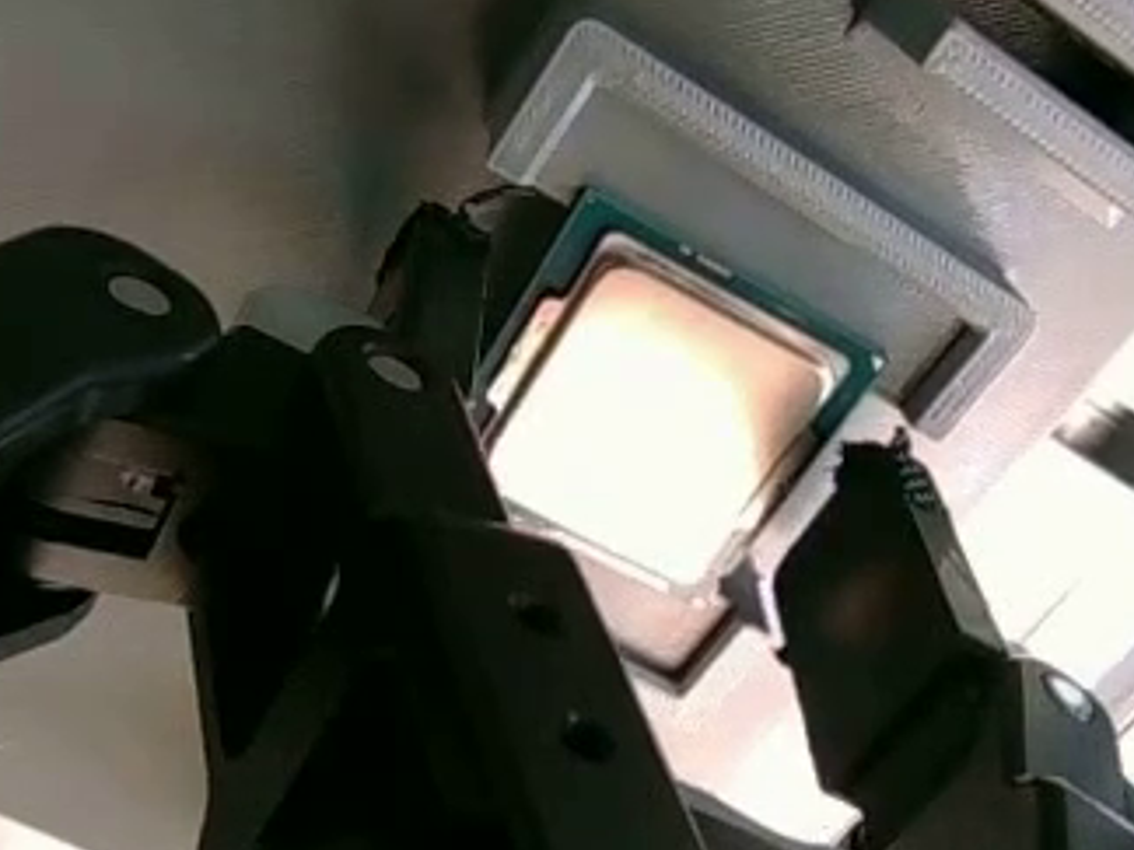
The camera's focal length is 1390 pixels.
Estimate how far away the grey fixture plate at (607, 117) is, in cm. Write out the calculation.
Physical span ≈ 5.9 cm
Edge pixels: (520, 80), (1002, 365)
Span in pixels = √((1002 − 520)² + (365 − 80)²) = 560 px
Distance = focal length × physical span ÷ span in pixels = 1390 × 5.9 ÷ 560 = 14.6 cm
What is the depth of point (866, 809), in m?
0.125
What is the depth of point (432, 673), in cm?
8.2
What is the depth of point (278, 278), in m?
0.154
